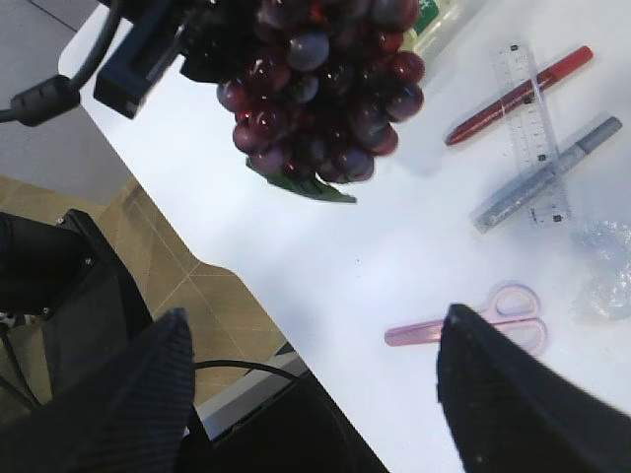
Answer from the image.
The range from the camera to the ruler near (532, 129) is 0.394 m.
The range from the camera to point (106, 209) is 1.658 m.
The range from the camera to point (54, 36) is 1.076 m.
